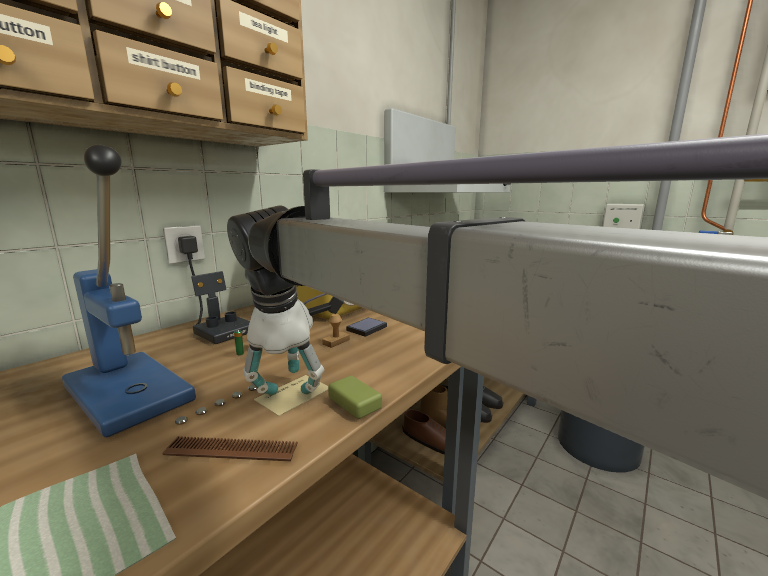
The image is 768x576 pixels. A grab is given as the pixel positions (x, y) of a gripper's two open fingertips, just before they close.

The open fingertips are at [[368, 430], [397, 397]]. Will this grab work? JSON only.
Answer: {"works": false, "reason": "slips"}

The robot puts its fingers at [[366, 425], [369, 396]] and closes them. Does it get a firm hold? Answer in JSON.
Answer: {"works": false, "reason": "finger_hits_object"}

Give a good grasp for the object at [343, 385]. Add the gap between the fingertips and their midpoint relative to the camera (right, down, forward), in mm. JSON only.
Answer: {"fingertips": [[341, 416], [384, 399]], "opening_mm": 75, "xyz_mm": [-29, 175, 530]}

